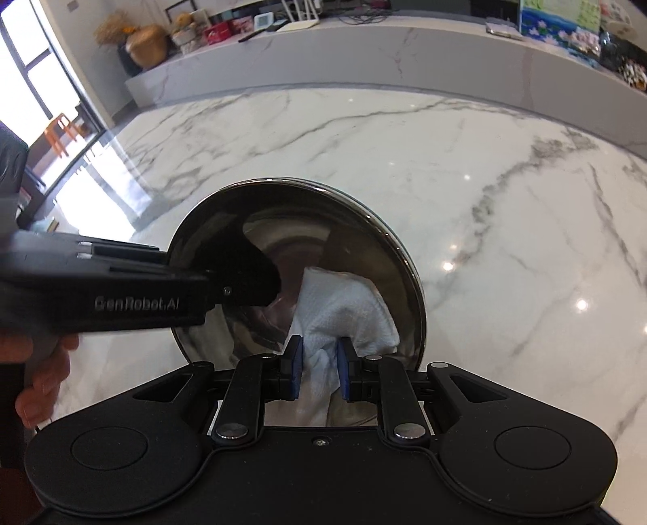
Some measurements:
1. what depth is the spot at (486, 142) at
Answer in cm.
27.2 cm.
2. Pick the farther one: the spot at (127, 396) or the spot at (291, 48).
The spot at (291, 48).
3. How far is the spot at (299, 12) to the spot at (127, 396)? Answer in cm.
The distance is about 170.2 cm.
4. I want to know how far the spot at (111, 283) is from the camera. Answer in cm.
Depth: 7.9 cm.
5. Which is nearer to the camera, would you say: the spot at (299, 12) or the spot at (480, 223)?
The spot at (480, 223) is nearer.
